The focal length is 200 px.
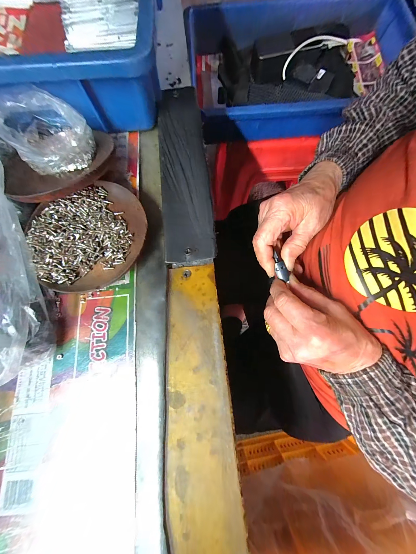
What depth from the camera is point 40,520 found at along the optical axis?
14.9 centimetres

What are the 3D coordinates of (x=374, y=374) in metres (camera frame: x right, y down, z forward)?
(0.142, 0.083, 0.171)

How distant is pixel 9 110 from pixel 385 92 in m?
0.408

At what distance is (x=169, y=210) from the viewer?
0.204 m

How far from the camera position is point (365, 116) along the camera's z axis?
22.9cm

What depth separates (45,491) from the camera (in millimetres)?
154

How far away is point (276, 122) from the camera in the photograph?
1.170ft

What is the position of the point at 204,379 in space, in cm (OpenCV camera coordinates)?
(-0.3, 8.8, 17.2)

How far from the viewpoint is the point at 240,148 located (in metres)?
0.421

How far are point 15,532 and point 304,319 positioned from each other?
0.273 metres

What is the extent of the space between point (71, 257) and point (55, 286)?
29mm

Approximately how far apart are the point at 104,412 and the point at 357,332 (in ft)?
0.742

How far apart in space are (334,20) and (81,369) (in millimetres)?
783

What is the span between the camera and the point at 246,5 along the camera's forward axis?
409 mm

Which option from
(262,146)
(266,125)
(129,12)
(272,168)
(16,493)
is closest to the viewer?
(16,493)

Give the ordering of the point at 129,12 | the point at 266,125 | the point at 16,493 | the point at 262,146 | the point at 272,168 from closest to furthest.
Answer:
the point at 16,493 → the point at 129,12 → the point at 266,125 → the point at 262,146 → the point at 272,168

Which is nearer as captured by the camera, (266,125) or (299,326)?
(299,326)

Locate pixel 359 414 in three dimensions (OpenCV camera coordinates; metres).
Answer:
(0.138, 0.126, 0.183)

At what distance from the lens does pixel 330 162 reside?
22.5cm

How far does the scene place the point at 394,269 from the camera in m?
0.162

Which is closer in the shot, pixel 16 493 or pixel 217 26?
pixel 16 493

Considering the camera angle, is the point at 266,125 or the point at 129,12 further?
the point at 266,125

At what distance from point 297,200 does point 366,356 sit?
155 millimetres
